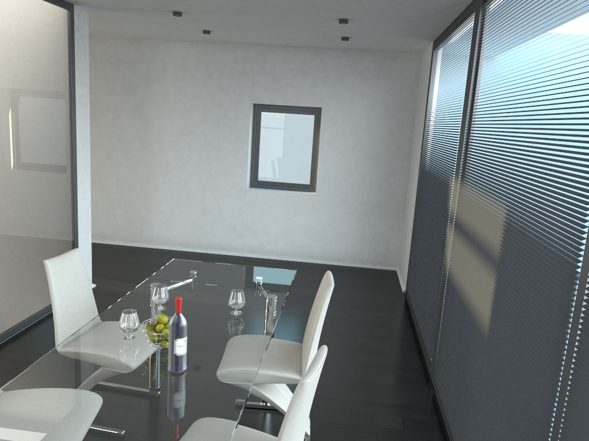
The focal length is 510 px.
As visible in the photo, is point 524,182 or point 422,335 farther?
point 422,335

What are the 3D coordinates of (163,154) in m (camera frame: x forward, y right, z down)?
(6.68, -1.72, -0.86)

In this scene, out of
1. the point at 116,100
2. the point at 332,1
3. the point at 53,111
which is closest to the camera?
the point at 332,1

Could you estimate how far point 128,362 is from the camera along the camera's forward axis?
7.33 feet

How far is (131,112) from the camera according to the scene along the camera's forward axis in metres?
6.62

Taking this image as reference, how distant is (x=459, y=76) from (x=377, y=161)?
8.65ft

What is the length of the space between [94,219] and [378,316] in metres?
4.18

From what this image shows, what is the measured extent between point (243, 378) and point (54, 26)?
11.8 feet

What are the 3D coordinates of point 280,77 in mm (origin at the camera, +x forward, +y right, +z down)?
(6328, -175, -1773)

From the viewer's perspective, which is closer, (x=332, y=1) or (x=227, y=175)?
(x=332, y=1)

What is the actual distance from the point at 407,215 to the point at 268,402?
3773 millimetres

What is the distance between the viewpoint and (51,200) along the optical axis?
14.5 feet

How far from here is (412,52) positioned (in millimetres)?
6065

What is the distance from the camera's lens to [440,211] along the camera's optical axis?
3.97m

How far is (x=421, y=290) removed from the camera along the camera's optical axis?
14.9 feet

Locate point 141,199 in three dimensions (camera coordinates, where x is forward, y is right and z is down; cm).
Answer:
(683, -204, -28)

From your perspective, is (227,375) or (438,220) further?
(438,220)

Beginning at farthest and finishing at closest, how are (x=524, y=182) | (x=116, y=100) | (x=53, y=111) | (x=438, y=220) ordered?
(x=116, y=100), (x=53, y=111), (x=438, y=220), (x=524, y=182)

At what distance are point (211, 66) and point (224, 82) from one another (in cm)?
26

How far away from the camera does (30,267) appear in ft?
13.8

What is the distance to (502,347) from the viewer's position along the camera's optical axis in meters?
2.23

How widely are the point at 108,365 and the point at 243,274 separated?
1.48 metres

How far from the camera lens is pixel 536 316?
1885 millimetres
